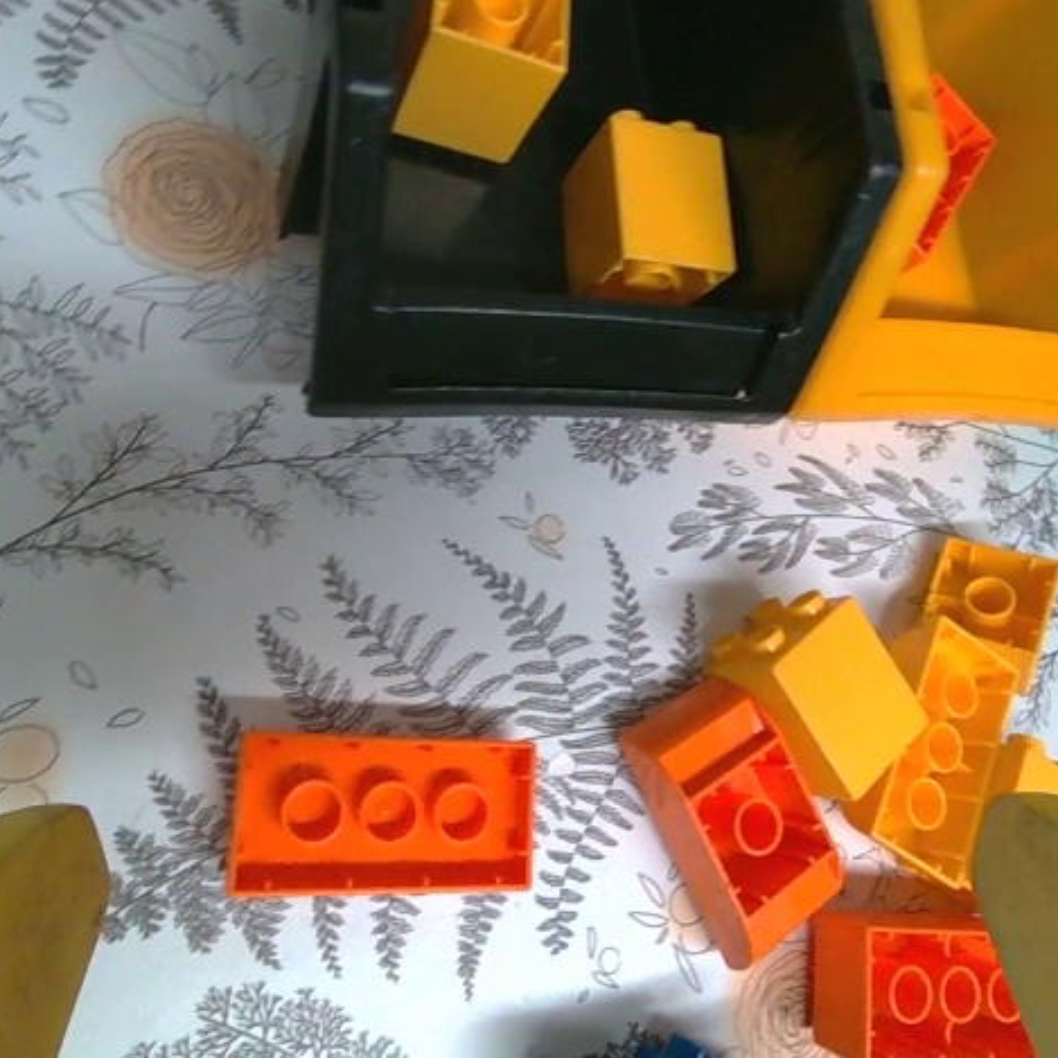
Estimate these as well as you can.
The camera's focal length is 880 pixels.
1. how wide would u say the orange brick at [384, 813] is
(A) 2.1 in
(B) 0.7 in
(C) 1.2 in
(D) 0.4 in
(C) 1.2 in
